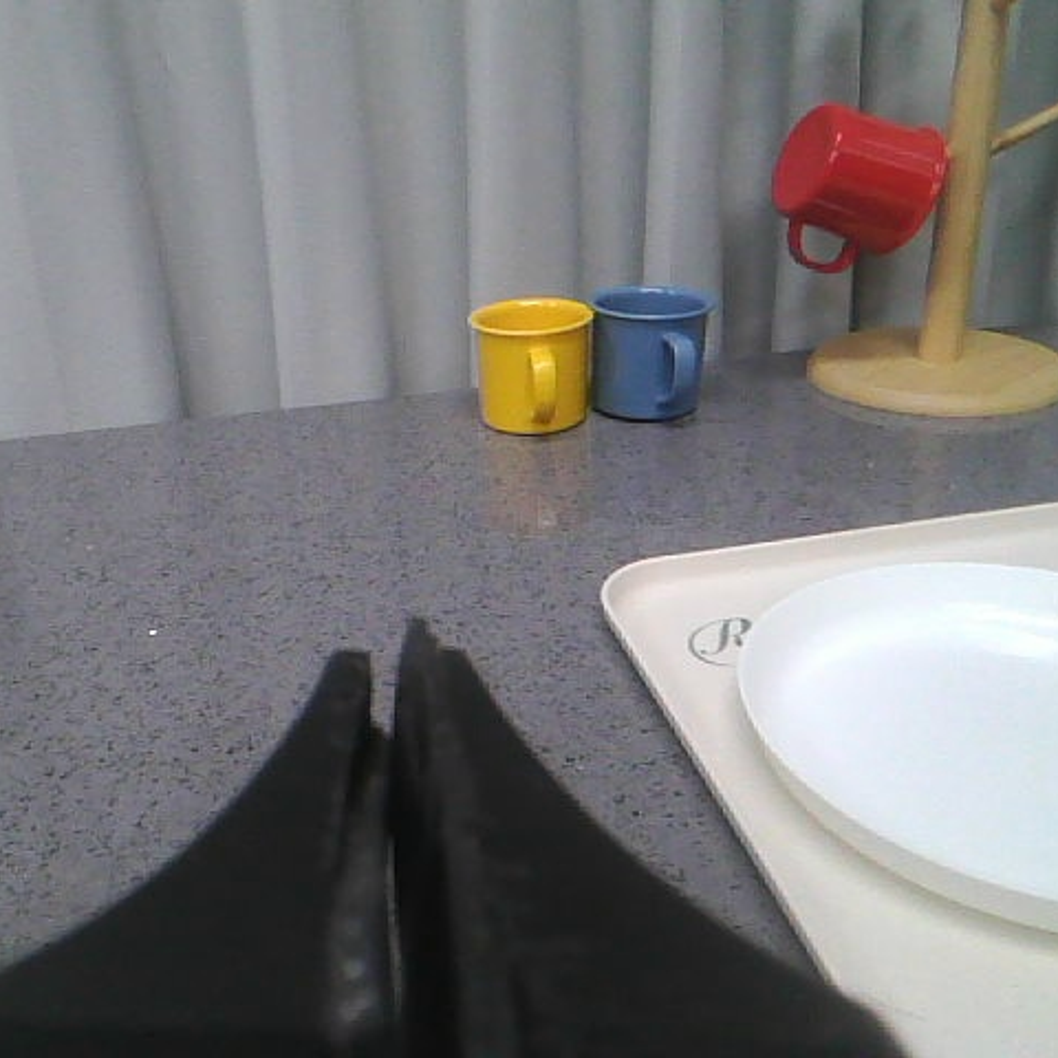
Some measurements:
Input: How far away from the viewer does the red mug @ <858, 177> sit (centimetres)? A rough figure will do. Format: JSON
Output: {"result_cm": 61}
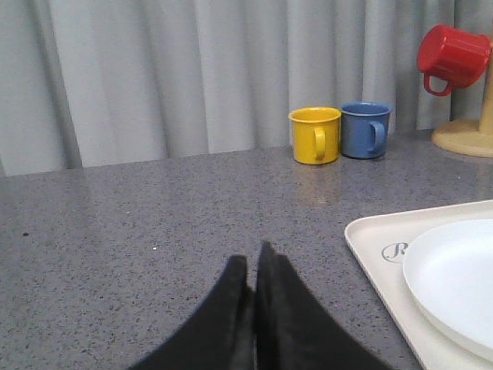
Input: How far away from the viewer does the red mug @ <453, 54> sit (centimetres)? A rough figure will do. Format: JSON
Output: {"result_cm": 61}
